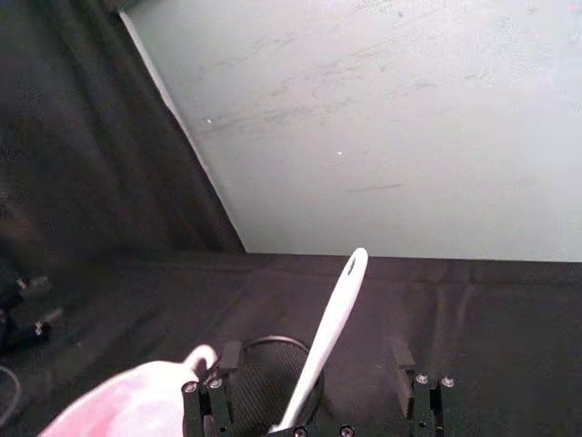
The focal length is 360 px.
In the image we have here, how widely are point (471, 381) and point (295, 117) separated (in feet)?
2.010

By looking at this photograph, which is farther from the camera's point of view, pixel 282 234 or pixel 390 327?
pixel 282 234

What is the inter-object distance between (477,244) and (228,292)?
517mm

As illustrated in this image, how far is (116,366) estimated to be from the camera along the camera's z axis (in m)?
0.464

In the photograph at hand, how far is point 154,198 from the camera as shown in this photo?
3.162ft

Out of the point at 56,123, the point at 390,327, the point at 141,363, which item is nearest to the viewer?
the point at 390,327

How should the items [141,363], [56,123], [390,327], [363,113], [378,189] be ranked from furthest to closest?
[56,123] > [378,189] > [363,113] > [141,363] > [390,327]

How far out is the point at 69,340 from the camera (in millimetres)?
564

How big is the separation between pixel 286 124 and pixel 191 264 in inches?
14.51

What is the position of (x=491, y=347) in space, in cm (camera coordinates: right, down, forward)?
(17.0, 10.9, 30.1)

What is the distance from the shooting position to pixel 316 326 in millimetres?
400

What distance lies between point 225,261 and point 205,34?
0.504 m

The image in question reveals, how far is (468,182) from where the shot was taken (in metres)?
0.664

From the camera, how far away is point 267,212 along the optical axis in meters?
0.977

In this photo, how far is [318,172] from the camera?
0.820 m

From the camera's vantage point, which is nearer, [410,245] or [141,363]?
[141,363]

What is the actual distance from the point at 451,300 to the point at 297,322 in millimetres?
168

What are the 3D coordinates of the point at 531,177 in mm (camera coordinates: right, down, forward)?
(412, -72, 606)

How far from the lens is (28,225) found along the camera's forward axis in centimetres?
81.9

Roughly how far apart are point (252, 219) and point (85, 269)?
433 millimetres

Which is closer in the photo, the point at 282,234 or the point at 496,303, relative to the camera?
the point at 496,303

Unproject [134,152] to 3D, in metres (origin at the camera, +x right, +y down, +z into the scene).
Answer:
(-0.400, -0.170, 0.912)

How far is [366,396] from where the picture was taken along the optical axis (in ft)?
1.010
